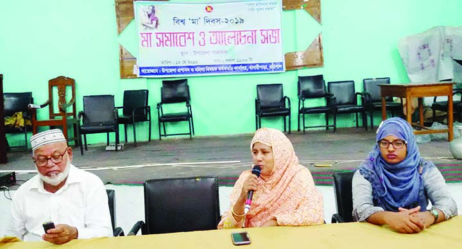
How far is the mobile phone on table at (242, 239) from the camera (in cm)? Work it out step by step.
Opposite edges: (231, 238), (250, 238)
Actual span ≈ 5.8 cm
Span in the image = 250 - 231 = 19 px
Focal length ≈ 430 px
Depth = focal length * actual span / span in the image = 430 * 5.8 / 19 = 131.3 cm
